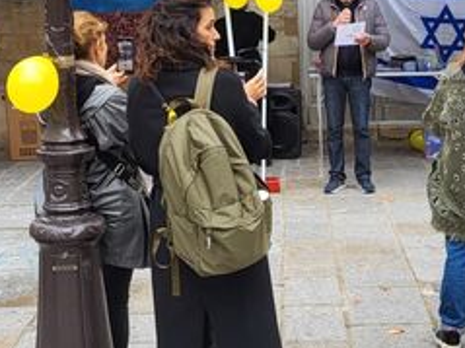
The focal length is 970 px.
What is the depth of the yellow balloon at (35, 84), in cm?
339.1
